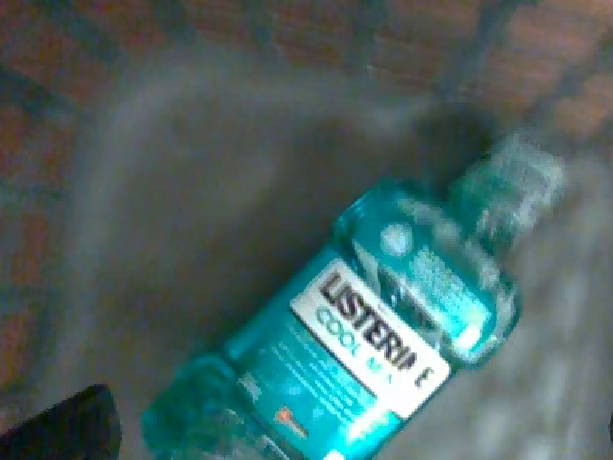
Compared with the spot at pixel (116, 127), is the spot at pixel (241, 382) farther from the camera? no
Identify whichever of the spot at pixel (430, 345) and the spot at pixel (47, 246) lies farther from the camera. the spot at pixel (47, 246)
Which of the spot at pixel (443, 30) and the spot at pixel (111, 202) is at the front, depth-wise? the spot at pixel (443, 30)
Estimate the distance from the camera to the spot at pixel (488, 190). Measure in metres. 0.178 meters
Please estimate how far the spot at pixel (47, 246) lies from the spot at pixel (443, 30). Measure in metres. 0.158 meters
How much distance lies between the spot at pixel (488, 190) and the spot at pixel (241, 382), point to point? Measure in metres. 0.111 meters
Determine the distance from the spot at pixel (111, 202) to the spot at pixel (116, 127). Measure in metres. 0.029 meters
